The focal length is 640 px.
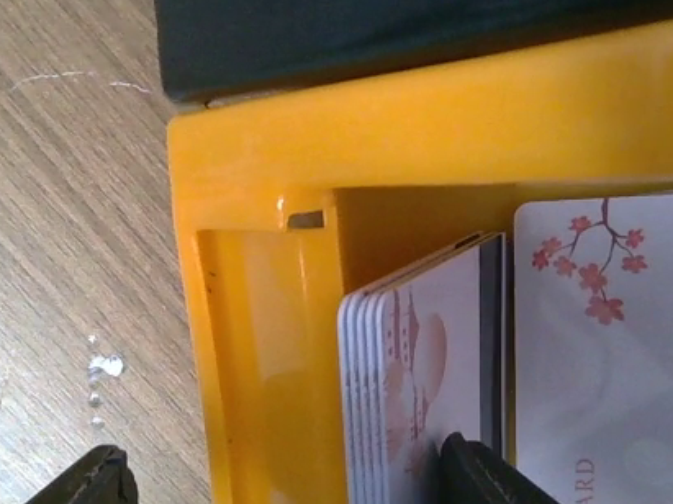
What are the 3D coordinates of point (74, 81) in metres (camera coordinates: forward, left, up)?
(0.111, 0.047, 0.031)

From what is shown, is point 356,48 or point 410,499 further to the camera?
point 410,499

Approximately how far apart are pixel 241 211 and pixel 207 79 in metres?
0.017

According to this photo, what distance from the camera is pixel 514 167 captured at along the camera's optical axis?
5.4 cm

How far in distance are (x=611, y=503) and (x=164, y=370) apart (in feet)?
0.285

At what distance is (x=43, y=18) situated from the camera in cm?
10.9

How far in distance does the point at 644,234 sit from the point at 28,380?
0.115 metres

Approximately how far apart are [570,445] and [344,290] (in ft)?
0.221

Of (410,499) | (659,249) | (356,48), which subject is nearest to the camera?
(356,48)

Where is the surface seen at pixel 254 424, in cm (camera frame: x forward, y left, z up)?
(8.8, 1.1, -2.4)

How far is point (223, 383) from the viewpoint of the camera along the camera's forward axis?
0.283ft

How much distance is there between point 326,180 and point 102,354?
7.4 cm

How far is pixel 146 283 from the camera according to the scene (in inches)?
4.65

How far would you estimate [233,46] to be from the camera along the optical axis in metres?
0.072

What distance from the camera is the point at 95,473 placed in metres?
0.079

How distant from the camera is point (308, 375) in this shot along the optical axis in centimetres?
7.9

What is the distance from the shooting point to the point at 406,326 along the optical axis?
0.082 m

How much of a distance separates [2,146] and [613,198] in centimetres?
10.8

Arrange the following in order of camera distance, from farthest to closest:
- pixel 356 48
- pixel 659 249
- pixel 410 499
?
pixel 659 249 > pixel 410 499 > pixel 356 48

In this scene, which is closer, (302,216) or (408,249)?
(302,216)

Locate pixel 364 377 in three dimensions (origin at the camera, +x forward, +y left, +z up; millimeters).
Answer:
(75, -3, -15)

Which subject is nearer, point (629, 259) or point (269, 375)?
point (269, 375)

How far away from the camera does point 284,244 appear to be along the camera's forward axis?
0.250 feet
